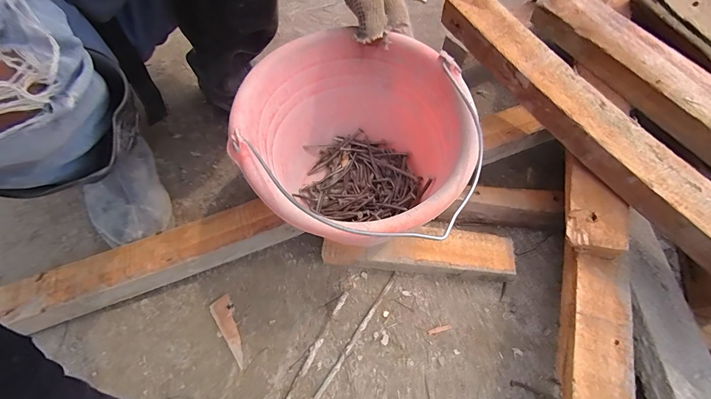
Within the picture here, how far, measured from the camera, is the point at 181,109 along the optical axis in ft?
2.045

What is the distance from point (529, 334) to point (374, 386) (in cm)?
21.8

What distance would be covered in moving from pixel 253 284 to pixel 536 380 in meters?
0.389

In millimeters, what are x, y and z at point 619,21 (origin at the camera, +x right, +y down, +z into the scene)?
(341, -231, 435)

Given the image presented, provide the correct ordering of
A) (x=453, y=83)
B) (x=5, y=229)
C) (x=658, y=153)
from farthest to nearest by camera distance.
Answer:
1. (x=5, y=229)
2. (x=658, y=153)
3. (x=453, y=83)

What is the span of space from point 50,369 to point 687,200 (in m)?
0.581

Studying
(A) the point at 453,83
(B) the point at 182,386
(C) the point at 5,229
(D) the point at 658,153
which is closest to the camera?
(A) the point at 453,83

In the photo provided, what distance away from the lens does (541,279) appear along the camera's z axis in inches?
19.35

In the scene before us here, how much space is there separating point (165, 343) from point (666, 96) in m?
0.671

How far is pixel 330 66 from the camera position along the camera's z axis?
1.349 ft

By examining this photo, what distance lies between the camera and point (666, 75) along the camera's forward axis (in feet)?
1.294

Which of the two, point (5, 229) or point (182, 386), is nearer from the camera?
point (182, 386)

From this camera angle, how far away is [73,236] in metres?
0.498

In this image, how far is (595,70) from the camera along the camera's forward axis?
452 mm

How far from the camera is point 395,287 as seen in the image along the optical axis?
47.2 centimetres

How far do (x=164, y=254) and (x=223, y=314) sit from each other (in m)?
0.108

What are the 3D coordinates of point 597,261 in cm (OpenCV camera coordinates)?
(29.0, 7.5, 40.5)

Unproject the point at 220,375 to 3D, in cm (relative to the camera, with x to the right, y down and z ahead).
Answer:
(-16.6, 21.7, 41.4)

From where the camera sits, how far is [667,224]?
0.350 metres

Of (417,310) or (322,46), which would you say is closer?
(322,46)

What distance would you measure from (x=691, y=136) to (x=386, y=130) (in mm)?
349

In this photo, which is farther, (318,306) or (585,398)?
(318,306)

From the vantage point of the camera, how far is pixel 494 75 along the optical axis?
44.9cm
